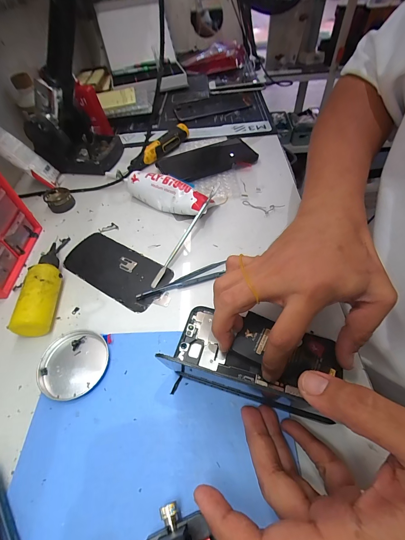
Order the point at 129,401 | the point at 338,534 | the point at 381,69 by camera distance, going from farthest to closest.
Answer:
the point at 381,69, the point at 129,401, the point at 338,534

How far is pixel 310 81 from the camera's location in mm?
1321

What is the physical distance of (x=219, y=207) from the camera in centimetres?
38.2

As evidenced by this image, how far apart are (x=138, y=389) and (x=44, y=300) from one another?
0.141m

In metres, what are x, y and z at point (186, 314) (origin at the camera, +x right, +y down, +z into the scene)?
(-0.018, 0.049, 0.287)

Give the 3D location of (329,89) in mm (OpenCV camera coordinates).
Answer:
(535, -764, 1089)

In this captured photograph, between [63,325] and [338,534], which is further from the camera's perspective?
[63,325]

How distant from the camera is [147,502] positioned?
0.616 feet

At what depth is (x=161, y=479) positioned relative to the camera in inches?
7.67

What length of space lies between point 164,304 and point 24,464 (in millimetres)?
177

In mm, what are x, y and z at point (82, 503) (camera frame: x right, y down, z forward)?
(-89, 173, 190)

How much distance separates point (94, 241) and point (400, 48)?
400 millimetres

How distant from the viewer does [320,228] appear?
0.740 ft

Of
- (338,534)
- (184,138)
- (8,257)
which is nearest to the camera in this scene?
(338,534)

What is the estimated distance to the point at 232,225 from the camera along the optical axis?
363mm

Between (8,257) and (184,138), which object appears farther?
(184,138)

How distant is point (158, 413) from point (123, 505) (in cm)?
6.2

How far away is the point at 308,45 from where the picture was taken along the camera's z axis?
1.239 m

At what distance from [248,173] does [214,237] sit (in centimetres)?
15.4

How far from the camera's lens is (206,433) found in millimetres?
210

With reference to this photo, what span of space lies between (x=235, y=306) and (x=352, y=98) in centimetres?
28.7

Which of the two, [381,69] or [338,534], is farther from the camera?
[381,69]

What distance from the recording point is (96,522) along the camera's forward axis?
0.183 metres
